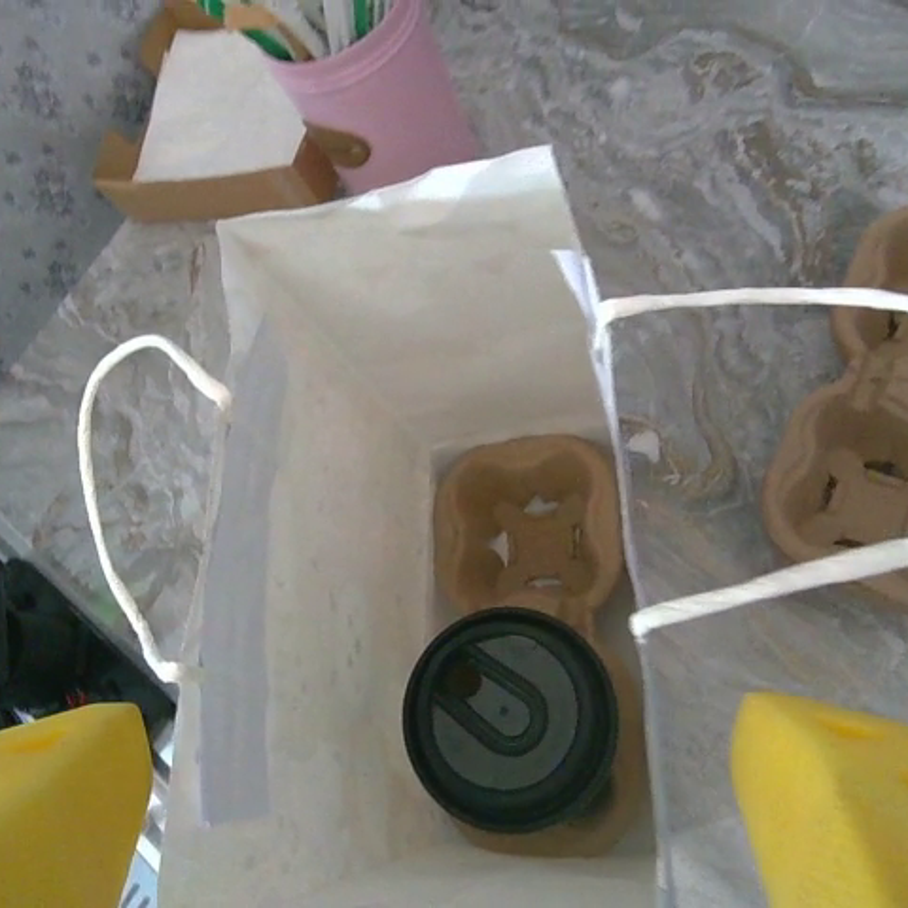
Would a student be correct in claiming the camera is closer to the brown pulp carrier than to the takeout coffee?
1: yes
2: no
-> 2
Scanning the photo from top to bottom, do you reach the brown pulp carrier before the takeout coffee?
1: no
2: yes
-> 2
Sharing only one half of the picture, left or right, which half would mostly show the white bag near (316, 570)?
1: right
2: left
-> 2
Sliding a ruler held flat across the picture from its top edge downward, which of the takeout coffee or the brown pulp carrier does the ruler reach first?
1: the takeout coffee
2: the brown pulp carrier
-> 2
